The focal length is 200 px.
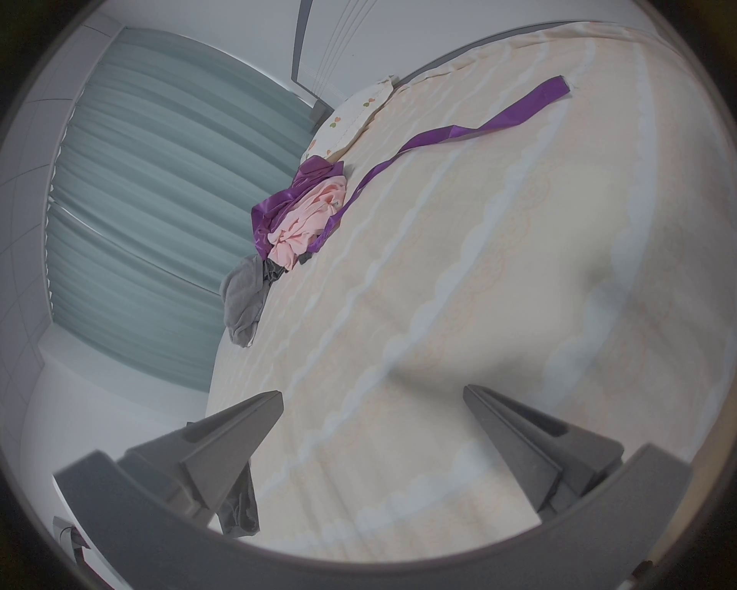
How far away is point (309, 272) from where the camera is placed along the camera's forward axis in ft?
1.026

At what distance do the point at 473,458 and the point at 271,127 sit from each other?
5.805 feet

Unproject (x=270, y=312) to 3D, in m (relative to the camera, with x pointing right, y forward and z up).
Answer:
(-0.212, 0.407, -0.037)

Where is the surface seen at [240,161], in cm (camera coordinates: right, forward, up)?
(-90.4, 109.3, 95.1)

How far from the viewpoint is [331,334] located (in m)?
0.194

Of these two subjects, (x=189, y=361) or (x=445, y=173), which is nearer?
(x=445, y=173)

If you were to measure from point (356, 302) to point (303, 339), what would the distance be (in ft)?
0.324

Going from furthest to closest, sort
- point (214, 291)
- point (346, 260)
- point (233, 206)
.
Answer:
point (214, 291)
point (233, 206)
point (346, 260)

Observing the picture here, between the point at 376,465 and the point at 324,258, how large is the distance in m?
0.254

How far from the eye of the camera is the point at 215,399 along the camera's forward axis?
0.691 m

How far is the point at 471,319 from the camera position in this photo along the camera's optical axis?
0.098 meters

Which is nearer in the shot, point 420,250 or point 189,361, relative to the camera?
point 420,250

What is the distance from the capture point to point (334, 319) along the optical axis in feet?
0.658

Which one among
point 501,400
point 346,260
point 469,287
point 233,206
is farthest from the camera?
point 233,206

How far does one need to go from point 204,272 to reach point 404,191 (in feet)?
6.103

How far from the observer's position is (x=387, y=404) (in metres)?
0.115

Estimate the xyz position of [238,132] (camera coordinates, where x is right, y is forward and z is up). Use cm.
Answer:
(-89.7, 97.5, 112.6)

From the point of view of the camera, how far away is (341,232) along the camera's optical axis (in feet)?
0.904

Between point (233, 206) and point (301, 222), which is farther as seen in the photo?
point (233, 206)

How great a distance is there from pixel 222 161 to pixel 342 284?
1591mm

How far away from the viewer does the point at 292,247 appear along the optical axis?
0.375 meters

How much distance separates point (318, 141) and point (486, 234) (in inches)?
26.87

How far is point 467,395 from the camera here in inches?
3.25
